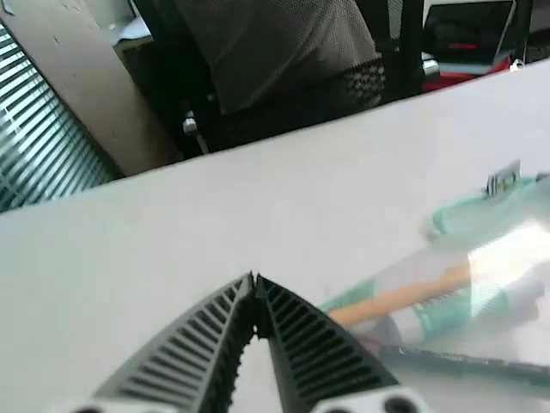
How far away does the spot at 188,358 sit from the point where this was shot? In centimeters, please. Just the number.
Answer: 9.2
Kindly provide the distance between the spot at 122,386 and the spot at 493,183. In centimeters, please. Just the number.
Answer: 27.9
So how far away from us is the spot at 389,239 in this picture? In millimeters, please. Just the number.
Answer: 266
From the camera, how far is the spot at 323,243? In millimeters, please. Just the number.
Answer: 280
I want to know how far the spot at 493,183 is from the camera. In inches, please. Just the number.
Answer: 11.0
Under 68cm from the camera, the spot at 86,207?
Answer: yes
